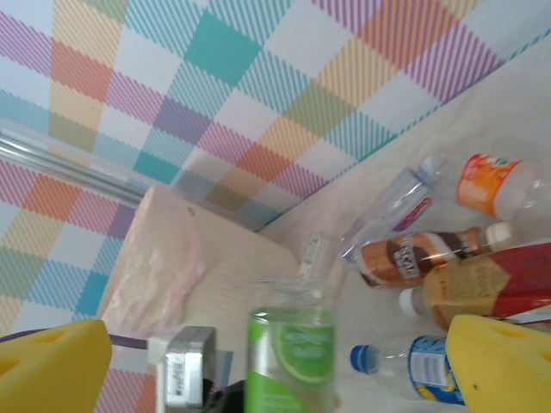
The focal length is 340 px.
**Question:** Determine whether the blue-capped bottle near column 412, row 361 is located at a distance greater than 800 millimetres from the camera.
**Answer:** No.

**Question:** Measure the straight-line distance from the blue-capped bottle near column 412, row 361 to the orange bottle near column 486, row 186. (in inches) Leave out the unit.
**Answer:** 7.1

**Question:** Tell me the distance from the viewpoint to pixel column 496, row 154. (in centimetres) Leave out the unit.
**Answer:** 38.2

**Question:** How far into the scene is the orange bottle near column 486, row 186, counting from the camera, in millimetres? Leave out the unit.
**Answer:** 320

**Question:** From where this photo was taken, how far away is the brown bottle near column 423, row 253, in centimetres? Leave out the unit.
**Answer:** 35.5

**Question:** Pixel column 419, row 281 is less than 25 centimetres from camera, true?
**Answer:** No.

